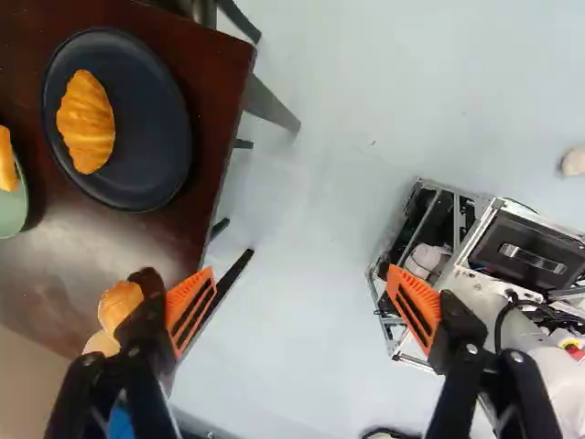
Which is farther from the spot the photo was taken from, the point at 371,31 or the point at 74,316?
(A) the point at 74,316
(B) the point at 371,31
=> B
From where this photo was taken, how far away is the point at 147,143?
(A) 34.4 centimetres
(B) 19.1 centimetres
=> A
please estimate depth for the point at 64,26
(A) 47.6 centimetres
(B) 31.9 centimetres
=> B
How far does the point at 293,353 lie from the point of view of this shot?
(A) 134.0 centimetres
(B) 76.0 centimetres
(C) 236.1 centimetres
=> A
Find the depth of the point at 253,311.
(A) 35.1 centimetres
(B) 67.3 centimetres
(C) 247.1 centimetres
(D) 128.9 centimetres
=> D
